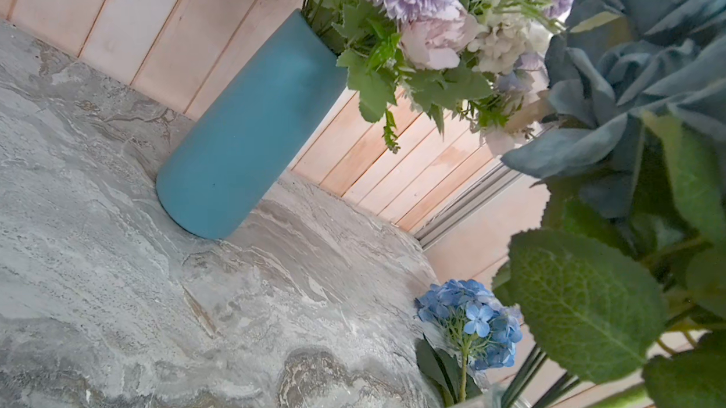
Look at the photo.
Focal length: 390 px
Could you tell me whether the blue container would fit into a gap 1 in wide? Write 1 for yes and 0 for no. 0
how far apart the bright blue hydrangea seen at (461, 306) and the blue container seen at (221, 171) around 17.9 in
what is distance of the bright blue hydrangea seen at (461, 306) to the camera around 24.7 in
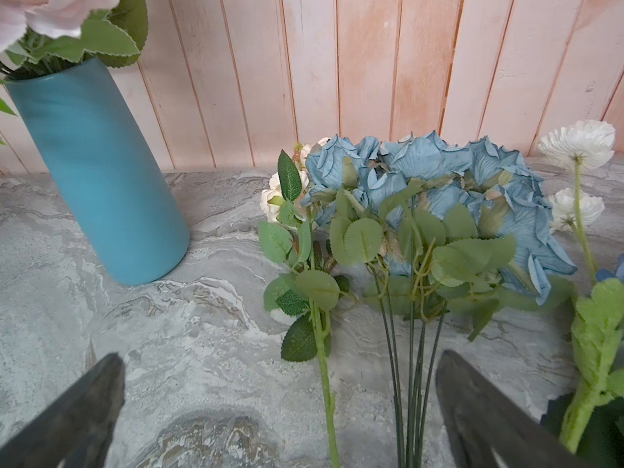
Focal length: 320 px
how far apart the thin green flower stem seen at (580, 228) and the blue pot seen at (71, 105) around 17.3 in
what is distance of the blue pot to the camera around 9.5 in
